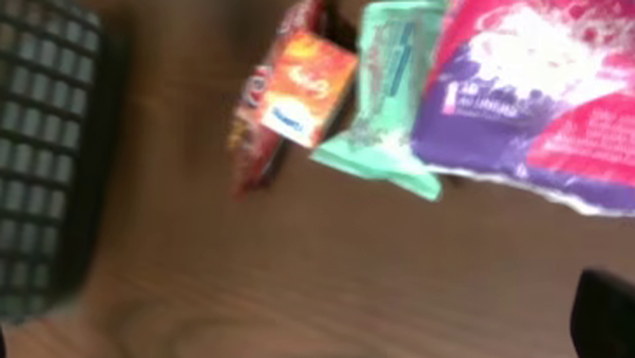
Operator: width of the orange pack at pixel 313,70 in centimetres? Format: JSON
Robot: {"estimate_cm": 5.3}
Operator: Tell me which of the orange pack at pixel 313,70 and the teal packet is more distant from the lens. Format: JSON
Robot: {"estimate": "orange pack"}
